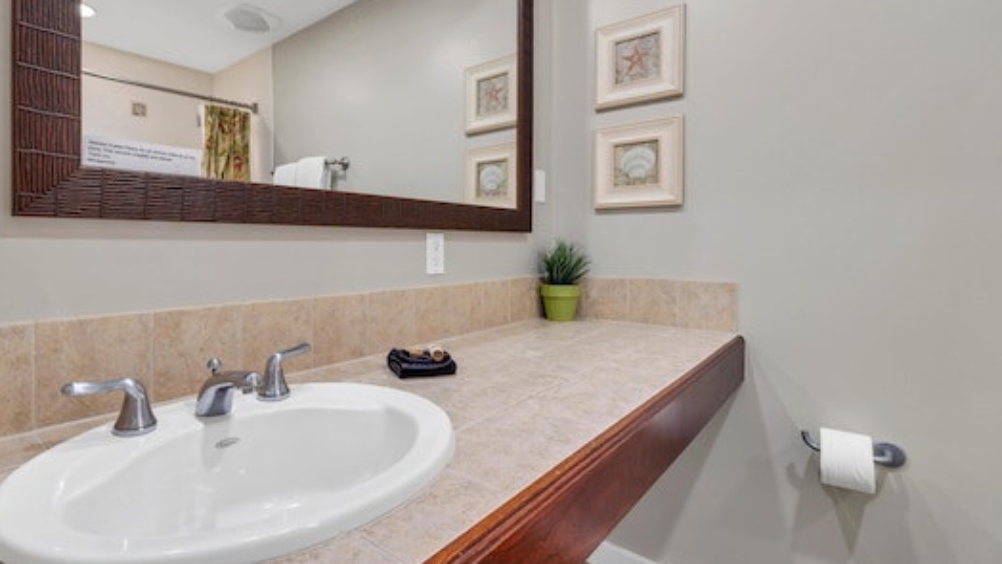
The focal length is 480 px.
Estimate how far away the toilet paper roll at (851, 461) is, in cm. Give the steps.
Opposite edges: (847, 431), (847, 490)
Real size: about 13.7 cm
Size in pixels = 490 - 431 = 59 px
Distance from the camera = focal length * real size / size in pixels = 480 * 13.7 / 59 = 111.5 cm
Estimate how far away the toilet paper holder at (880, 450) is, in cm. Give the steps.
Opposite edges: (800, 436), (906, 459)
Real size: about 26.1 cm
Size in pixels = sqrt((906 - 800)^2 + (459 - 436)^2) = 108 px
Distance from the camera = focal length * real size / size in pixels = 480 * 26.1 / 108 = 116.0 cm
